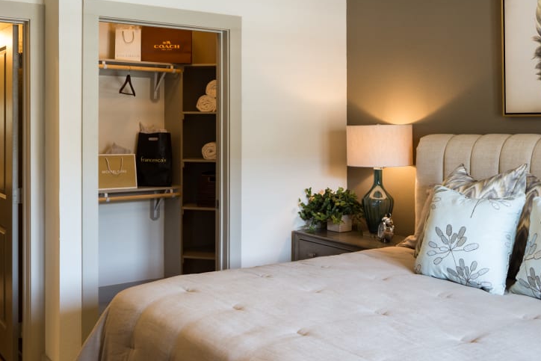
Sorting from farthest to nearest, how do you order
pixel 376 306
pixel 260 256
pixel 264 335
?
pixel 260 256
pixel 376 306
pixel 264 335

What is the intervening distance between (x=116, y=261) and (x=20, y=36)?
199 cm

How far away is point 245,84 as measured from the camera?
13.2ft

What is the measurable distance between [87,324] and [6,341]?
674mm

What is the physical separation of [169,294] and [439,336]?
94 cm

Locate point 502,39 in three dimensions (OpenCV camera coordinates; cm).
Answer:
(124, -76, 363)

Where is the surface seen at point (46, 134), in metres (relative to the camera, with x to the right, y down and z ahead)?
(-1.21, -0.25, 3.39)

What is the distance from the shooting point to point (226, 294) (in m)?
2.36

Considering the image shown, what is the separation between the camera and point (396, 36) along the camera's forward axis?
4200 millimetres

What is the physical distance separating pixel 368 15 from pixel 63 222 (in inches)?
96.0

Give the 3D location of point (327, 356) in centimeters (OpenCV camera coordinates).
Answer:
(15, 47, 175)

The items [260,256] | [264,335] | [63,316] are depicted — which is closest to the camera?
[264,335]

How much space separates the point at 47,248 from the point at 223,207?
1114mm

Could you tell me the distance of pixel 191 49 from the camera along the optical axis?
15.6ft

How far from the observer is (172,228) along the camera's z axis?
5.02 meters

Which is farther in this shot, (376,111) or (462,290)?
(376,111)

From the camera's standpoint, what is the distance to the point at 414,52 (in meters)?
4.10

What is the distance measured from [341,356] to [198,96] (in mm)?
3399

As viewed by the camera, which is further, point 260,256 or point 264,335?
point 260,256

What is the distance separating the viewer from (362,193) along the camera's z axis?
176 inches

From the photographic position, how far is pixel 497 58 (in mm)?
3681

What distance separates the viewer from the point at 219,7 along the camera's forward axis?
12.7 ft
